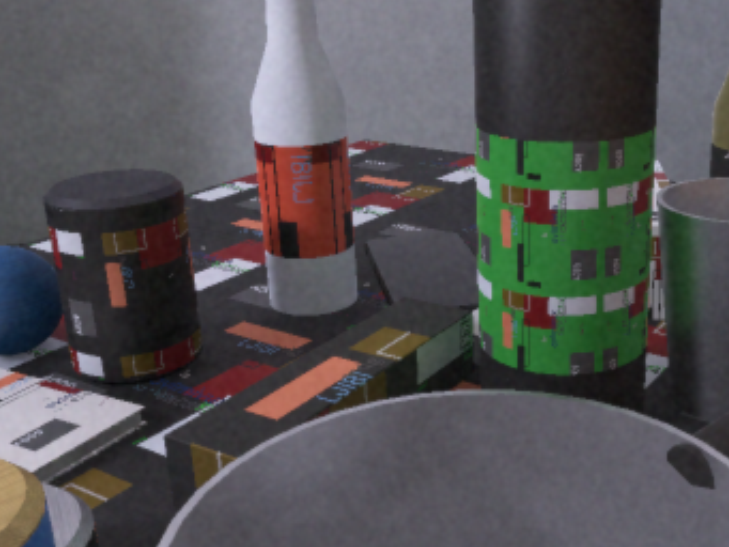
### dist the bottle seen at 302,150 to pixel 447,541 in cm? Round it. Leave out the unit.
33

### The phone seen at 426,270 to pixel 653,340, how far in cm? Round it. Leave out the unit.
18

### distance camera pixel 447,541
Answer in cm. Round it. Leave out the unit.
36

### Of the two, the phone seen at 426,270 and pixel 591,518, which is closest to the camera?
pixel 591,518

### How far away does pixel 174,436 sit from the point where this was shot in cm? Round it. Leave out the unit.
44

